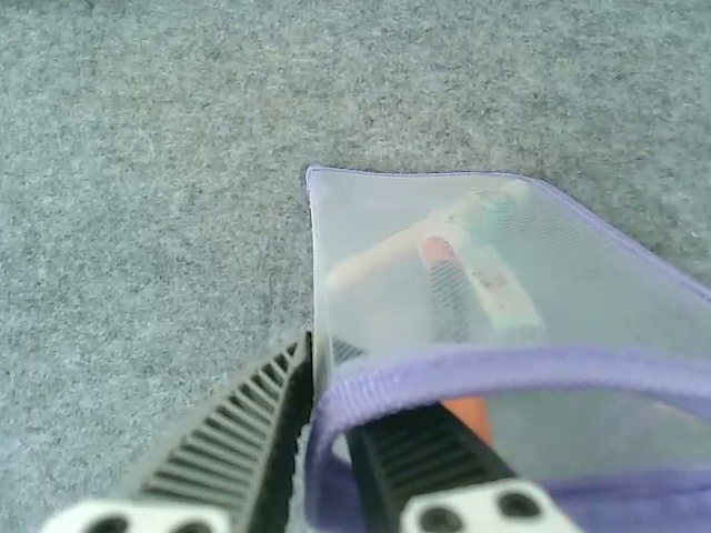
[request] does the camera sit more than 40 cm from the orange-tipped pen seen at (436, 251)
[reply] no
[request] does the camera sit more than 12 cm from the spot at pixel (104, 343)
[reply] yes
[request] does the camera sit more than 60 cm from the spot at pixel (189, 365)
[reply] no
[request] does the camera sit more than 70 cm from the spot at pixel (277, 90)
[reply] no
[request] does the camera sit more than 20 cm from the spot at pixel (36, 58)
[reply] yes
